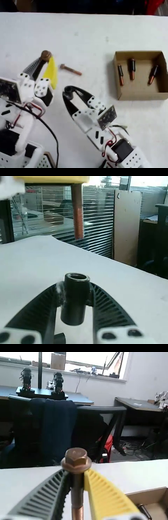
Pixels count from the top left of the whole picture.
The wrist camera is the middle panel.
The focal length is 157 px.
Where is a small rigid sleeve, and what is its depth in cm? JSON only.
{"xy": [75, 296], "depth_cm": 12.1}
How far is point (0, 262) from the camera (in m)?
0.46
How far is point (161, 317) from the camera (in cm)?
31.0
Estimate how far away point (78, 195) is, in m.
0.13
